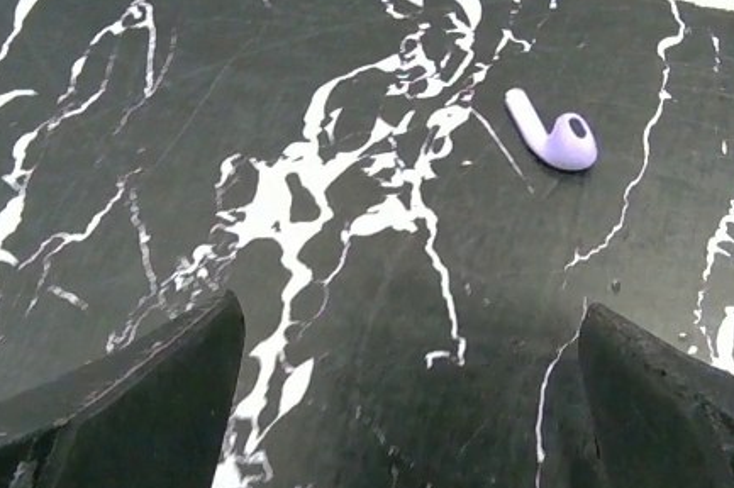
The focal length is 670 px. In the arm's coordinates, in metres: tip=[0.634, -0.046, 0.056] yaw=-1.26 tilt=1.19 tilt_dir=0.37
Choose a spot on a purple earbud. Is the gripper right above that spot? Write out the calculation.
Purple earbud: at (568, 148)
Where the gripper would land: (428, 341)
Error right in the picture: about 0.040 m
Error up in the picture: about 0.048 m
Picture right, in the arm's axes = (cos(yaw), sin(yaw)) = (cos(-1.26), sin(-1.26)) = (0.306, -0.952)
Picture up, in the arm's axes = (-sin(yaw), cos(yaw)) = (0.952, 0.306)
Move = error right * picture right + error up * picture up = 0.040 * (0.306, -0.952) + 0.048 * (0.952, 0.306) = (0.058, -0.023) m
New position = tip + move = (0.634, -0.046) + (0.058, -0.023) = (0.692, -0.069) m
Distance to move = sqrt(0.058^2 + (-0.023)^2) = 0.062 m
Lined up (within 0.02 m)? 0.062 >= 0.02, so no
